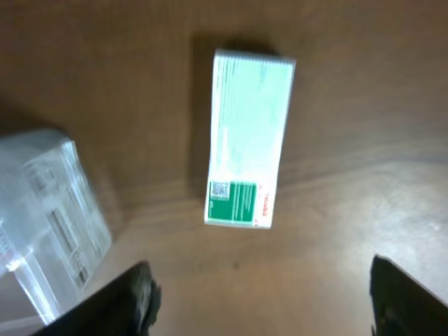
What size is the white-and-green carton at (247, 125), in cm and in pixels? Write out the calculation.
Physical size: about 12.5 cm
Edges: (236, 225), (255, 54)
Apparent size = sqrt((255 - 236)^2 + (225 - 54)^2) = 172 px
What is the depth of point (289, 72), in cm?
19.8
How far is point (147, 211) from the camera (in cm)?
25.5
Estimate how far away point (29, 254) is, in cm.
16.5
